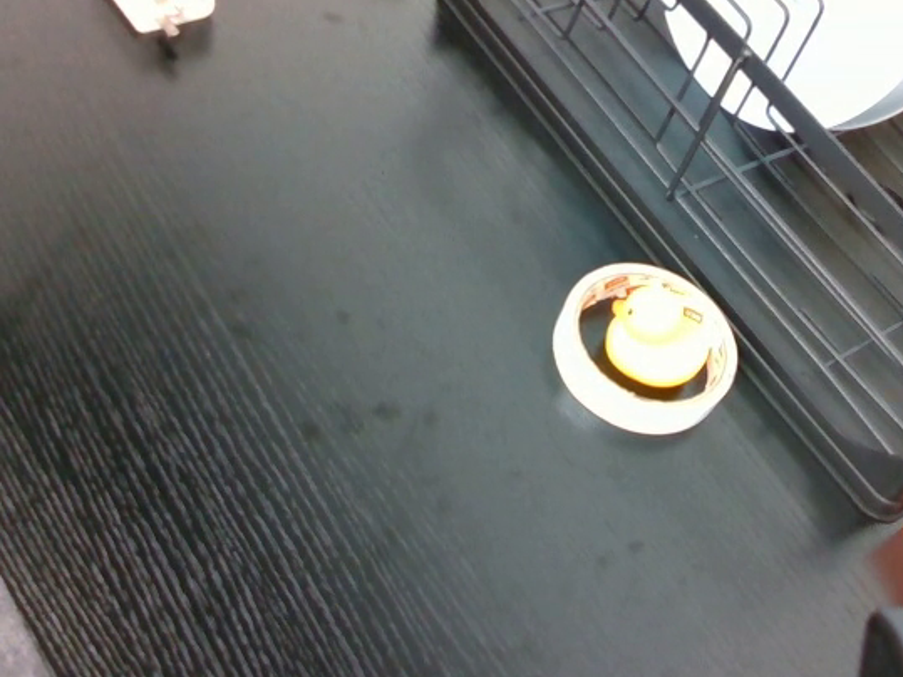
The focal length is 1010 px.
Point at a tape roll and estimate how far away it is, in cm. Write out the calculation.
Position in the image: (630, 413)
Opposite edges: (566, 298), (719, 400)
Size in pixels = √((719 − 566)² + (400 − 298)²) = 184 px
Real size ≈ 8.9 cm
Distance = focal length × real size / size in pixels = 1010 × 8.9 / 184 = 48.9 cm
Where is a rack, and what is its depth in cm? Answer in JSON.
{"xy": [888, 262], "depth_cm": 60.3}
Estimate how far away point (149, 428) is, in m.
0.425
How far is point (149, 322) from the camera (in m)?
0.449
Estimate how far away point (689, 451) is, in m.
0.502
